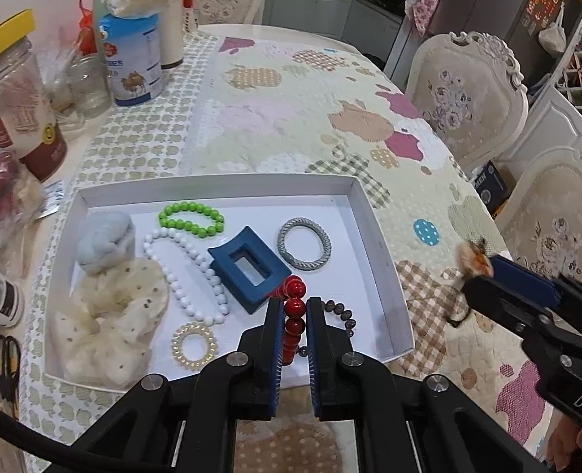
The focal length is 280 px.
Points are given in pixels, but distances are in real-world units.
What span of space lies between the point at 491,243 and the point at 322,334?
39.7 centimetres

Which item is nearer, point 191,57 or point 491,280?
point 491,280

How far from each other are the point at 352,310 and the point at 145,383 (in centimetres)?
22.4

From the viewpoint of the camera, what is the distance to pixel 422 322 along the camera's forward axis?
266mm

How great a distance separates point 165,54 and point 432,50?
0.832 m

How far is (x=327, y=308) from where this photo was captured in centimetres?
25.3

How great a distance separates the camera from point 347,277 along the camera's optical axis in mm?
280

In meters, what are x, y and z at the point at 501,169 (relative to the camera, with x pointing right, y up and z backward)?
(1.264, 0.400, -1.269)

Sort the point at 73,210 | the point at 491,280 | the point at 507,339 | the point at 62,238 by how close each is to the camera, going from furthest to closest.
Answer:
the point at 507,339 > the point at 73,210 > the point at 62,238 > the point at 491,280

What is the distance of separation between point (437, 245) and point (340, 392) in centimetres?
31.6

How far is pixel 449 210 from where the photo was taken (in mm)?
366

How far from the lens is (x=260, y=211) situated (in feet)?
1.006

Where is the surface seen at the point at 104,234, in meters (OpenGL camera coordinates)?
(-0.157, 0.001, -0.195)

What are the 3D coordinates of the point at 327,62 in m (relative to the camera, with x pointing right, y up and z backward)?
(0.087, 0.431, -0.582)

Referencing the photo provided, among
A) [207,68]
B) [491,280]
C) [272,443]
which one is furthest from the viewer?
[207,68]

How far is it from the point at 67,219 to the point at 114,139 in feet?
0.564

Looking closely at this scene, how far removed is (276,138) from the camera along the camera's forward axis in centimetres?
38.4

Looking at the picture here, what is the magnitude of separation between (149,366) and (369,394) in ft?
0.697

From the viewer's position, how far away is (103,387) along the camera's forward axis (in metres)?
0.157

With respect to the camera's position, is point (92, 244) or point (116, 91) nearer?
point (92, 244)

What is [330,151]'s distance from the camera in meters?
0.387

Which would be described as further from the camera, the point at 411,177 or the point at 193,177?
the point at 411,177

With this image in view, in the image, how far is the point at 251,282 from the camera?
23.4 cm
